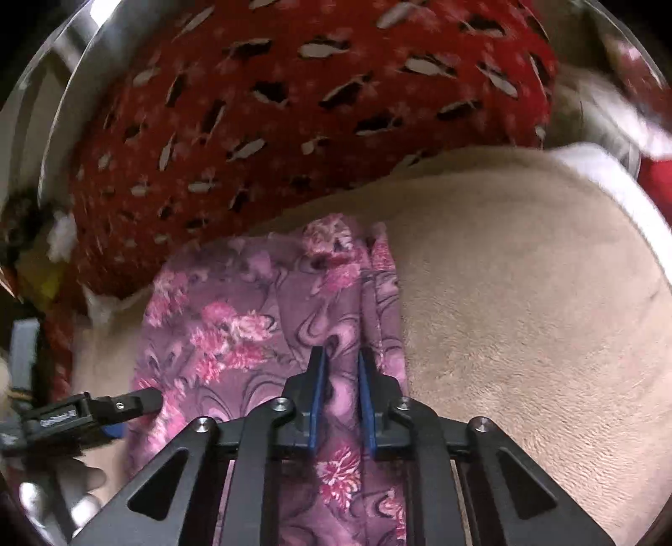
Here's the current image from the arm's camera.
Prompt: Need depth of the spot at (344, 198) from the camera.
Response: about 8.5 inches

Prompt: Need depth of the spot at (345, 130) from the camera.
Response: about 8.9 inches

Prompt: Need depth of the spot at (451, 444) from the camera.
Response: about 2.4 inches

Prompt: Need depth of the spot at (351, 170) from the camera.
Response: about 10.4 inches

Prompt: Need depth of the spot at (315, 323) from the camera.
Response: about 4.8 inches

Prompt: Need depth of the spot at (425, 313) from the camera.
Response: about 5.2 inches

